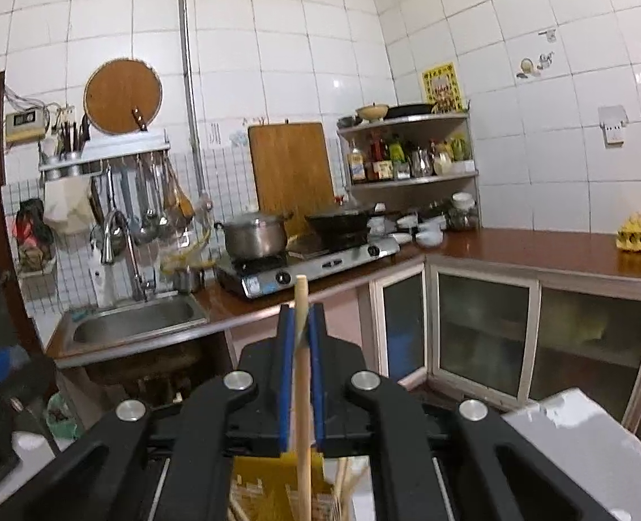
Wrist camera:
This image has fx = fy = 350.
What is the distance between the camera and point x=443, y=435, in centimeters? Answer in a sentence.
Seen from the camera, point x=443, y=435 lies at a depth of 7.0 cm.
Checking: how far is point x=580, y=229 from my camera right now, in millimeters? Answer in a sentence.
Point x=580, y=229 appears at a camera distance of 1328 mm.
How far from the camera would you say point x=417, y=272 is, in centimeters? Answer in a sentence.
From the lens, point x=417, y=272 is about 149.6 cm away.
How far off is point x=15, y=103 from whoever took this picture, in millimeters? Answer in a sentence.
Relative to the camera, point x=15, y=103 sits at a depth of 961 mm.
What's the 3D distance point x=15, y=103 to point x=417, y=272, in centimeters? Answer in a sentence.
As the crow flies, point x=15, y=103 to point x=417, y=272 is 196.2 cm.
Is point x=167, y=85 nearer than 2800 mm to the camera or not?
yep
